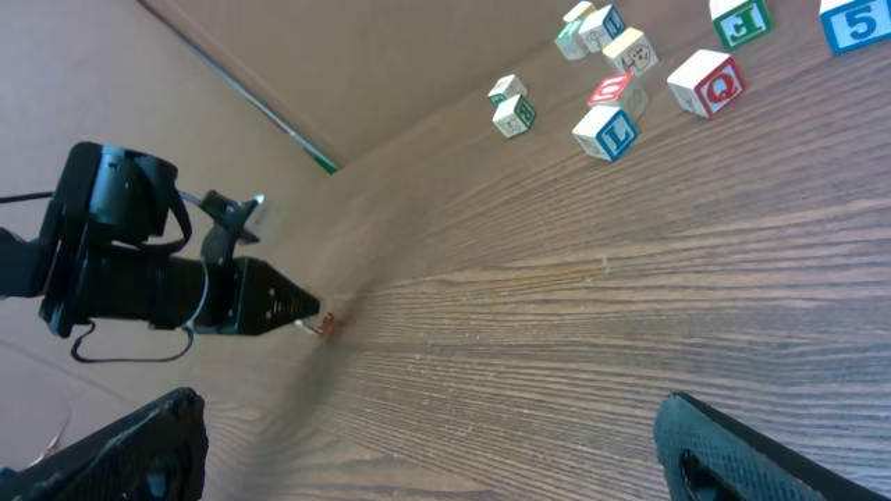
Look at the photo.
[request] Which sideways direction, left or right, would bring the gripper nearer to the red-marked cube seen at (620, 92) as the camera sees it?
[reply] right
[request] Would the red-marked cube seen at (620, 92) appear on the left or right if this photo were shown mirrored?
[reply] left
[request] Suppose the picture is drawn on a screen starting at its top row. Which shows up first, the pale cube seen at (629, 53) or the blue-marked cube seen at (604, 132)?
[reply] the pale cube
